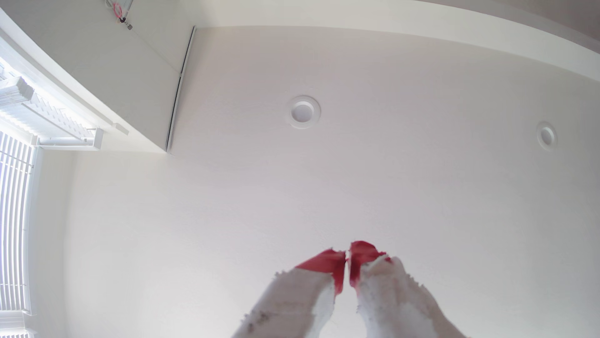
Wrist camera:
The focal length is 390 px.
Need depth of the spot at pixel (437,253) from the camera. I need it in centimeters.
Roughly 90.9 centimetres.
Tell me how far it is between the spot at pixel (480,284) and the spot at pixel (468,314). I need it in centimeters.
Roughly 8.3 centimetres.
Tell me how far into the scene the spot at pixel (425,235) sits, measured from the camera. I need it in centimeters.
I'd estimate 91.9 centimetres.
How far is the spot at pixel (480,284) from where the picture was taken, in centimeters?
Roughly 88.7 centimetres from the viewpoint.
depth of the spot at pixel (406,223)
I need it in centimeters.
It's about 92.7 centimetres away.
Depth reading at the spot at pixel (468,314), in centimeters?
It's roughly 87.1 centimetres from the lens.
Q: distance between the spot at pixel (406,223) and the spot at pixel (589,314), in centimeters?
I'd say 75.8 centimetres.
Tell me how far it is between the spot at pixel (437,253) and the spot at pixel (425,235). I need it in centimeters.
I'd say 5.7 centimetres.
